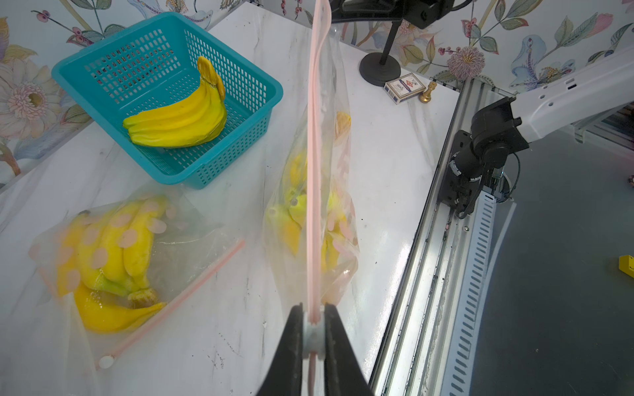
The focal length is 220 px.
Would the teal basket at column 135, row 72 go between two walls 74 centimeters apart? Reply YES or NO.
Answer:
YES
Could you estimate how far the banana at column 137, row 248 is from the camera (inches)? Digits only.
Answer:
11.8
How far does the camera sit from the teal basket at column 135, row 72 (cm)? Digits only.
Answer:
48.6
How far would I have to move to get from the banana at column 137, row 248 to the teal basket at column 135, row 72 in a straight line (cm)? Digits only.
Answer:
39.9
